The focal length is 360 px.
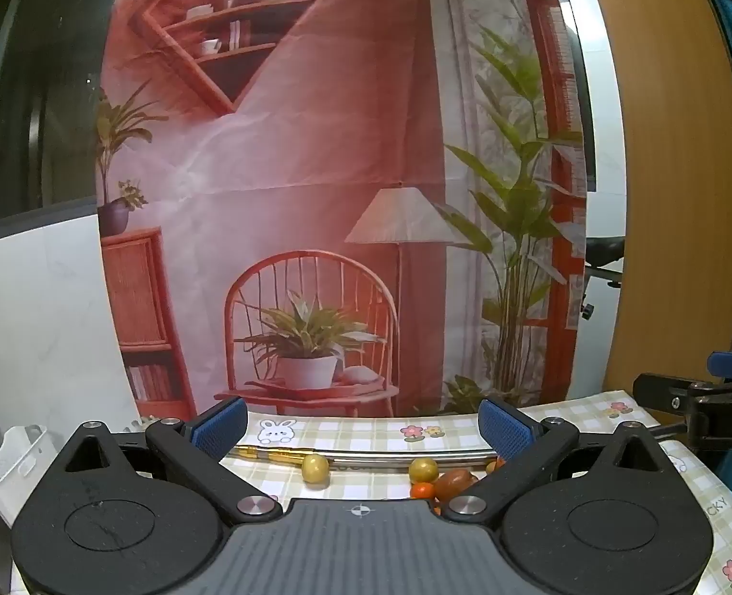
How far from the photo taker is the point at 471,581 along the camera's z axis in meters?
0.04

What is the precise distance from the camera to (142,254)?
81.2 centimetres

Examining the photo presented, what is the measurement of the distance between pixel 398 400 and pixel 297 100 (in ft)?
2.59

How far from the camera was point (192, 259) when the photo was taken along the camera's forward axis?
0.82m

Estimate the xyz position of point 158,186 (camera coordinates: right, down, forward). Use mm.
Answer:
(-525, -289, 773)

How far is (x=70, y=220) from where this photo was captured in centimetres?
99.4

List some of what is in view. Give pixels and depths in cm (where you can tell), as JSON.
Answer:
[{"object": "checked cloth", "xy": [363, 430], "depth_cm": 66.6}, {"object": "metal rod", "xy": [368, 456], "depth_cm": 55.8}, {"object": "white basket", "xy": [18, 458]}, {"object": "small orange fruit", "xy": [422, 490]}, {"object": "brownish oblong fruit", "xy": [455, 484], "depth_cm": 43.2}]

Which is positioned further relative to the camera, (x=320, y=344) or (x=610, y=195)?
(x=610, y=195)

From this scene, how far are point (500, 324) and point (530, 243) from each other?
8.61 inches

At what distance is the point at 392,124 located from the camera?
74.1 cm

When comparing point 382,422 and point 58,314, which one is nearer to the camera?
point 382,422

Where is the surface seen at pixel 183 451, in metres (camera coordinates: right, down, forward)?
(-0.045, 0.037, 0.074)

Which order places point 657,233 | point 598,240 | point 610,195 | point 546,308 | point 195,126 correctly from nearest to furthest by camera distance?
1. point 657,233
2. point 195,126
3. point 546,308
4. point 598,240
5. point 610,195

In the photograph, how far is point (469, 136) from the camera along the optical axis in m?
0.75

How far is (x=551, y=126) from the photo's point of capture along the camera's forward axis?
0.74 metres

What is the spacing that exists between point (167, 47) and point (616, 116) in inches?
60.99

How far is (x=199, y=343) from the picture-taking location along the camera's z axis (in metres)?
0.88

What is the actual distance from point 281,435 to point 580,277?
0.84 metres
